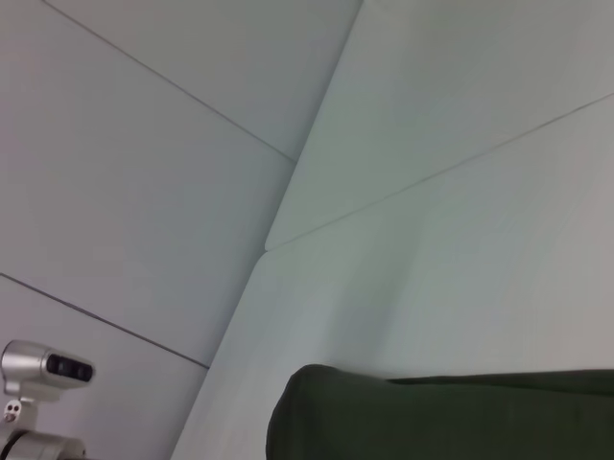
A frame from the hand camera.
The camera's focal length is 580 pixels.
Is the surface at 134,185 further back in the scene than the surface at 566,74?

yes

Estimate depth: the surface at 222,167. [centimeters] Tell me briefly.

Close to 100.1 cm.

Compute the norm of the vector from the surface at 566,74 to the surface at 207,368. [centimeters] Tell me briefly.

~67.4 cm

The surface at 134,185 and the surface at 222,167: distance? [centimeters] Tell me briefly.

Around 15.2 cm.

How far is the surface at 207,368 from me, looking through this camera? [centimeters] Tell me briefly.

Roughly 91.8 cm.

I need to know if the surface at 281,54 is closer than 200 cm to the camera.

yes

the depth at the surface at 533,412? [centimeters] Tell me briefly.

Somewhere near 32.8 cm.

depth from camera for the surface at 390,311
[centimeters] Tell me briefly.

Roughly 51.3 cm.

